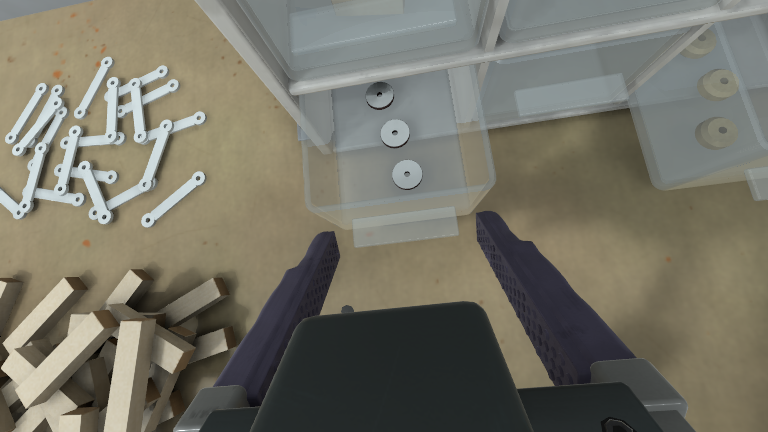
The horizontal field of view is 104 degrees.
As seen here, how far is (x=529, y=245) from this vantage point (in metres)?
0.120

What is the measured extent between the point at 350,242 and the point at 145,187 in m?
0.166

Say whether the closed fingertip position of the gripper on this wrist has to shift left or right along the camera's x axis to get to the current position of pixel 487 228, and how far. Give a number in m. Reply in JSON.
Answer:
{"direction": "right", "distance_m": 0.036}

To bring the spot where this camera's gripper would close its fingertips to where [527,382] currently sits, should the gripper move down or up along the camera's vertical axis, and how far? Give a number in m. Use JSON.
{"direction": "down", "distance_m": 0.088}

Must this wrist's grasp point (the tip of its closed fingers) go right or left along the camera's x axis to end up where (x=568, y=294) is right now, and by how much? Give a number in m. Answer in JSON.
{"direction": "right", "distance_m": 0.044}

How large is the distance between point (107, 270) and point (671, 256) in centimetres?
38.4

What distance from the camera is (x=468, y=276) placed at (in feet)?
0.639

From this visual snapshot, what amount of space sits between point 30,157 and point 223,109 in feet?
0.576

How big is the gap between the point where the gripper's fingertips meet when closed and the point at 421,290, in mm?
49

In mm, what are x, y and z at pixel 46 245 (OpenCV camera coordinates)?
(-266, 23, 238)

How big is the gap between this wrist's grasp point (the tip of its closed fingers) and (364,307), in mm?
64

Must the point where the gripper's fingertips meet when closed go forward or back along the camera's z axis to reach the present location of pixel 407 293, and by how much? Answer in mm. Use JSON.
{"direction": "forward", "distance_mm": 30}

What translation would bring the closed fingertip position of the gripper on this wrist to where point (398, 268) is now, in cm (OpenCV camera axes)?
(-0.2, 2.4, 3.3)

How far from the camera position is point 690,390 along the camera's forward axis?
16.9cm

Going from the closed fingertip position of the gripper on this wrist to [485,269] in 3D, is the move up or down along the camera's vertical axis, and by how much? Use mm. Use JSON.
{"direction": "down", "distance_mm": 24}

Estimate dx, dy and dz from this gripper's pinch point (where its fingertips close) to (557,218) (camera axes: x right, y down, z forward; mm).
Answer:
(100, -9, 27)

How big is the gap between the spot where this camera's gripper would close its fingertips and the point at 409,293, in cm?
5.0

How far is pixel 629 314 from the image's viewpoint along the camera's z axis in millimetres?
179

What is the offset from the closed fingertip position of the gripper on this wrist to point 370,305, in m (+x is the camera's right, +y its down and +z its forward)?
(-0.021, 0.048, 0.031)

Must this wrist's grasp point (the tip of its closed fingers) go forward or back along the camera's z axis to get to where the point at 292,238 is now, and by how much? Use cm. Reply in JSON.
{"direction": "forward", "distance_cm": 4.6}
